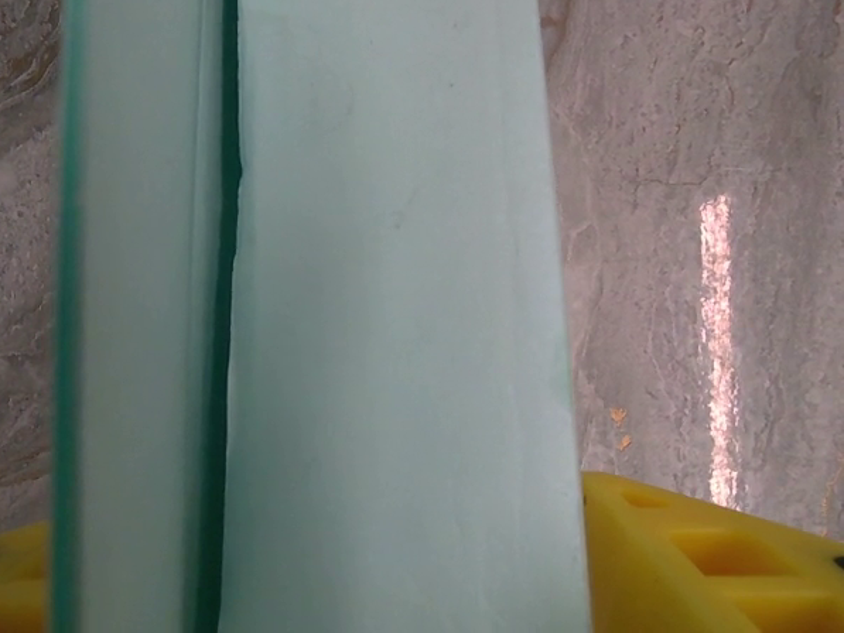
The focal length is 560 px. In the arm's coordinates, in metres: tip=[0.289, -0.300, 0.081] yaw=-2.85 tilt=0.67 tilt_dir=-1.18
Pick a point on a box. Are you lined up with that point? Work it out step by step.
Box: at (392, 310)
Spot straight below the gripper: (406, 503)
Offset right in the picture ≈ 0.001 m
Offset up in the picture ≈ 0.025 m
Picture right, in the arm's axes = (cos(yaw), sin(yaw)) = (cos(-2.85), sin(-2.85)) = (-0.958, -0.287)
Picture up, in the arm's axes = (-sin(yaw), cos(yaw)) = (0.287, -0.958)
Move = offset right × picture right + offset up × picture up = 0.001 × (-0.958, -0.287) + 0.025 × (0.287, -0.958) = (0.006, -0.024) m
New position = tip + move = (0.289, -0.300) + (0.006, -0.024) = (0.295, -0.324) m
Length of the move = √(0.006² + (-0.024)²) = 0.025 m
Lined up (within 0.02 m)? 0.025 ≥ 0.02, so no
